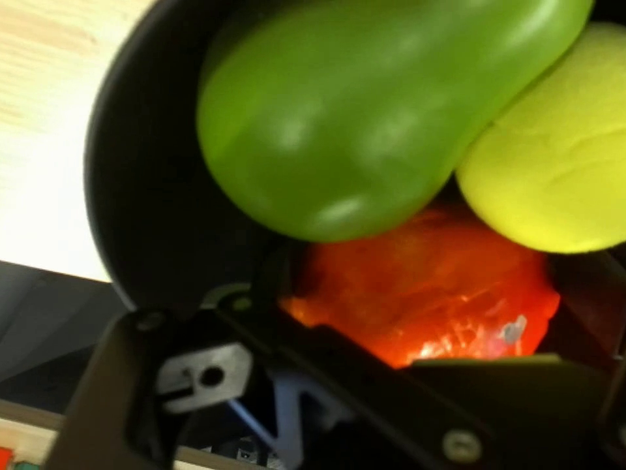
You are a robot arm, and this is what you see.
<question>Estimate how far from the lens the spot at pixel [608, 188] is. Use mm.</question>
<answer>About 106 mm.</answer>
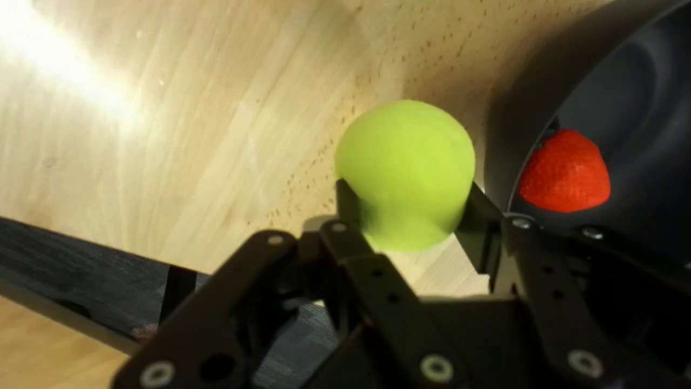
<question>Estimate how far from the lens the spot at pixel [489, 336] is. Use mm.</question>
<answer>About 83 mm.</answer>
